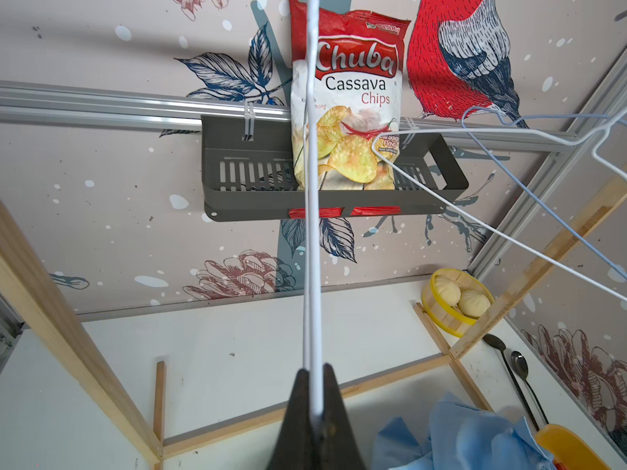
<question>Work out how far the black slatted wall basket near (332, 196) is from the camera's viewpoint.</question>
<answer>Approx. 354 millimeters.</answer>
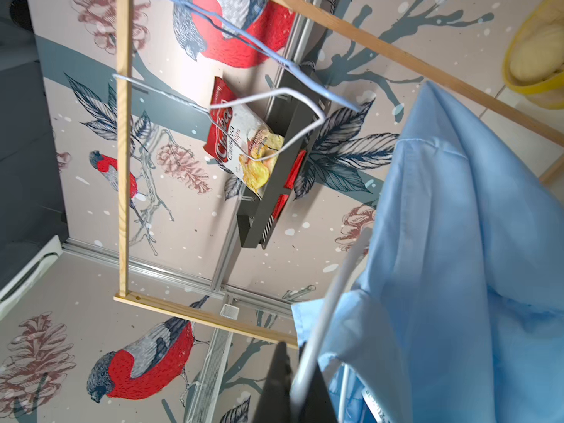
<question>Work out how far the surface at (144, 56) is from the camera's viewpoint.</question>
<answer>Approx. 578 millimeters.</answer>
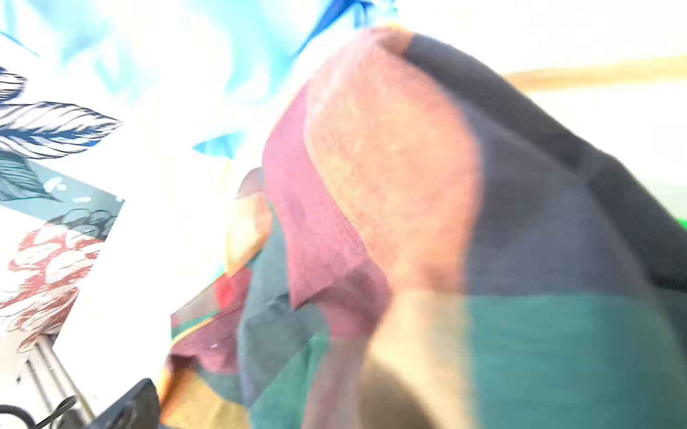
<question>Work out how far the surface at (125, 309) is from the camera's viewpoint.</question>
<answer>Approx. 462 millimeters.</answer>
